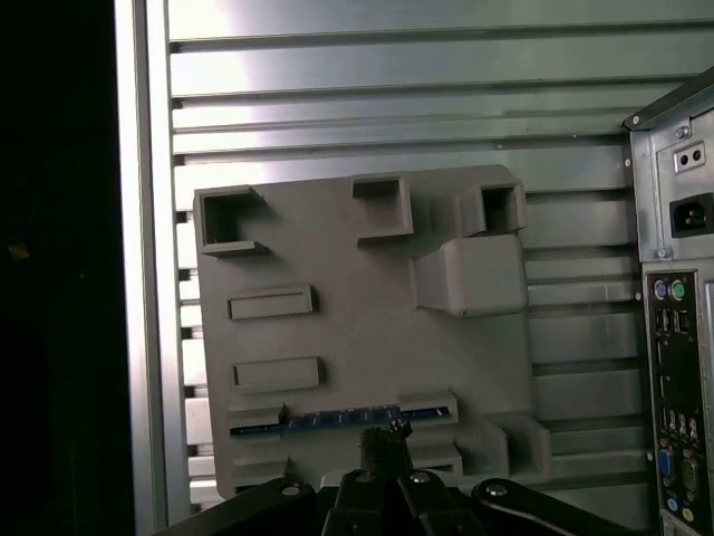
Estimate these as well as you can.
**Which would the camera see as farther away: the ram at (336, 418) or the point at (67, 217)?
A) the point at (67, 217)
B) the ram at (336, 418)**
A

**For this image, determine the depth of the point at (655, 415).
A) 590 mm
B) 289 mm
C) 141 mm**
B

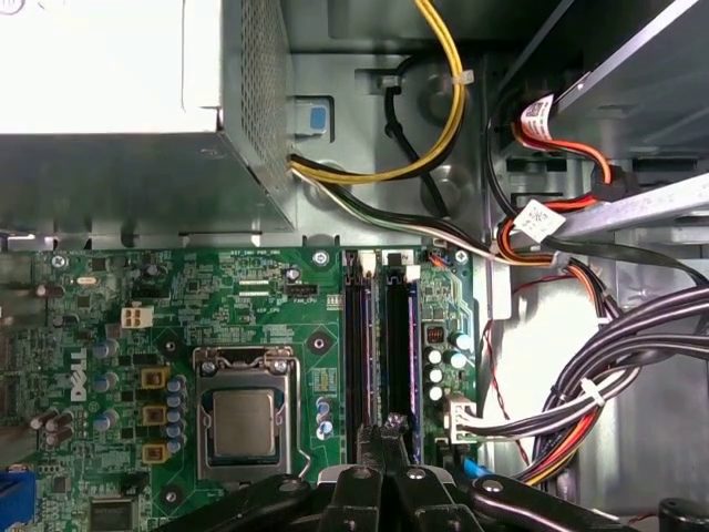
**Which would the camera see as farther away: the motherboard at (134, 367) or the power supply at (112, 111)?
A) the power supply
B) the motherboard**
B

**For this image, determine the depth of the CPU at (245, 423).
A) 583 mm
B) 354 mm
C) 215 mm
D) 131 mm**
C

